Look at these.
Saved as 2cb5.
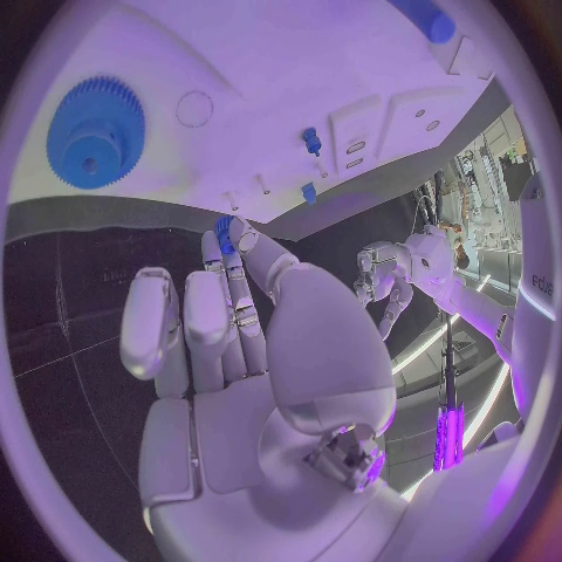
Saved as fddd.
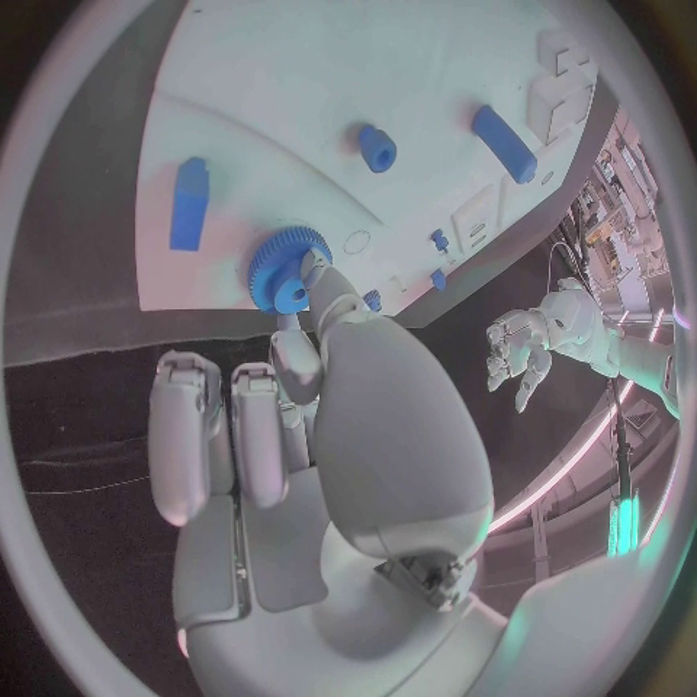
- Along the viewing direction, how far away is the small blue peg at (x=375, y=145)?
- 2.3 inches
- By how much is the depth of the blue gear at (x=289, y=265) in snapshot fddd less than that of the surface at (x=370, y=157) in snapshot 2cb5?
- 2.4 inches
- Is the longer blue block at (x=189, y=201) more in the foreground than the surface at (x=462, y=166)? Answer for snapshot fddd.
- Yes
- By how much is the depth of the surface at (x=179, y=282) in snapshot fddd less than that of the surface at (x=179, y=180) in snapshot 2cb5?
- 0.9 inches
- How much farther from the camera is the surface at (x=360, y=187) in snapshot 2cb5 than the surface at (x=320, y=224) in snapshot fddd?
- 7.6 inches
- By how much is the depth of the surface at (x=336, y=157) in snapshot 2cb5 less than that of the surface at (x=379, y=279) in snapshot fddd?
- 2.4 inches
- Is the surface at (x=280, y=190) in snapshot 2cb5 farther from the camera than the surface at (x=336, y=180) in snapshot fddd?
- Yes
